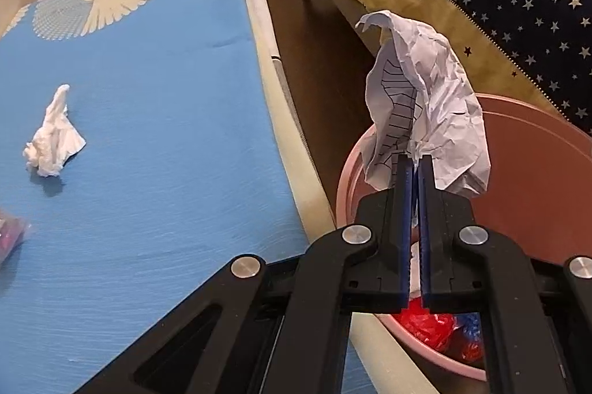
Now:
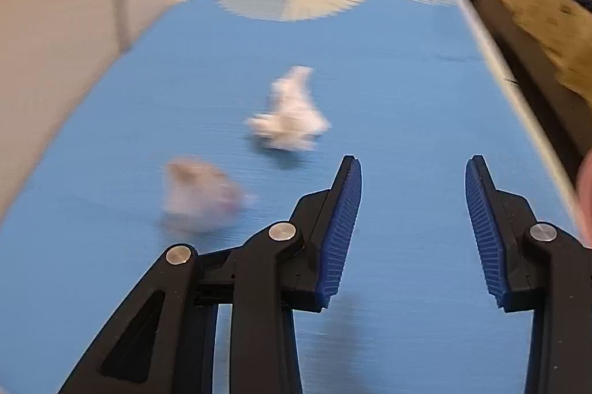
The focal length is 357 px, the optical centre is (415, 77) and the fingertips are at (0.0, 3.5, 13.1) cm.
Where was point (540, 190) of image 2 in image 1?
[273, 185]
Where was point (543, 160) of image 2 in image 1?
[281, 147]
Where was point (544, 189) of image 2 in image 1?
[277, 183]
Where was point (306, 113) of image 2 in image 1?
[54, 135]
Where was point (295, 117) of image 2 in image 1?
[40, 142]
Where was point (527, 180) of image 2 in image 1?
[265, 175]
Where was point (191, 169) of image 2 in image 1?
out of view
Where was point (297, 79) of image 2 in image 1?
[57, 99]
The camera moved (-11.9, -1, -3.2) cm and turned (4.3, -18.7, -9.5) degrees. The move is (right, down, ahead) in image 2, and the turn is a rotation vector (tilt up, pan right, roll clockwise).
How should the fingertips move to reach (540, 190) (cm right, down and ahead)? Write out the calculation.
In image 1: (273, 185)
Lens distortion: too large to triangulate
Estimated depth ≈ 23.2 cm
Right of the camera ≈ 8.8 cm
Down from the camera ≈ 8.0 cm
From the fingertips = (right, down, depth) - fingertips = (8.8, 8.0, 23.2) - (0.0, 3.5, 13.1) = (8.8, 4.5, 10.1) cm
If I closed now, would that point be between the fingertips? no
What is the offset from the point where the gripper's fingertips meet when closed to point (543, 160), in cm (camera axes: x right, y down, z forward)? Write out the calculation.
In image 1: (281, 147)
Lens distortion: too large to triangulate
Estimated depth ≈ 25.9 cm
Right of the camera ≈ 9.9 cm
Down from the camera ≈ 6.5 cm
From the fingertips = (right, down, depth) - fingertips = (9.9, 6.5, 25.9) - (0.0, 3.5, 13.1) = (9.9, 3.0, 12.8) cm
If I closed now, would that point be between the fingertips? no
